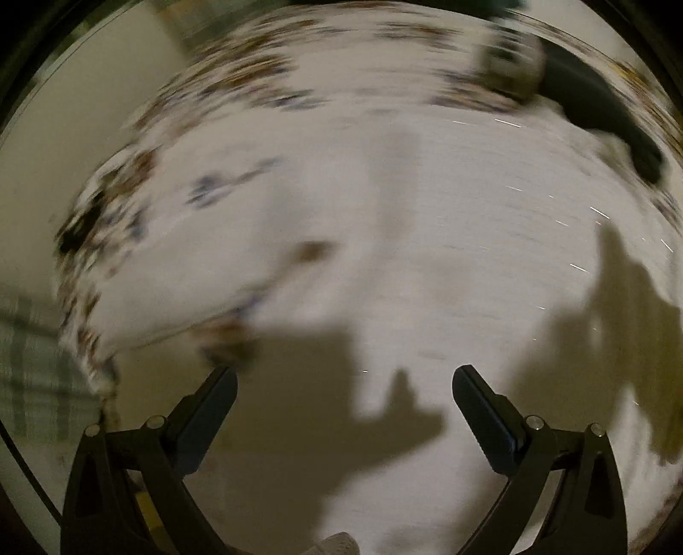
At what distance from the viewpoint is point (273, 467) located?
180mm

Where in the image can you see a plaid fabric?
(30, 367)

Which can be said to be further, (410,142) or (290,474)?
(410,142)

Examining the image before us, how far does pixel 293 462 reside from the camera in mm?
178

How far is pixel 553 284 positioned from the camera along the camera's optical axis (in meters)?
0.160

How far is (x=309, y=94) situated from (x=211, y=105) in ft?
0.763

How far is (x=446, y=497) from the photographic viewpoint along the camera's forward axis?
0.142 meters

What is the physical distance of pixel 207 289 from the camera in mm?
242

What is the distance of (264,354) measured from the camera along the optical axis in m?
0.209

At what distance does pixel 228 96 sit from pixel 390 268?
481 mm

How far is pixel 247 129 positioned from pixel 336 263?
0.272 m

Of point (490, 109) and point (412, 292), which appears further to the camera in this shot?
point (490, 109)

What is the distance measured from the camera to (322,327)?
0.201m

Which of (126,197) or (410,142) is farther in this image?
(126,197)

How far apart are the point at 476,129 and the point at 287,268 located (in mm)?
253

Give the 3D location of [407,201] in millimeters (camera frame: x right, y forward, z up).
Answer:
(57, 211, 74)

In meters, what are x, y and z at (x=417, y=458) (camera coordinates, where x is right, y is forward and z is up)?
(0.057, 0.159, -0.127)

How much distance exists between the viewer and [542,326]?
0.510ft
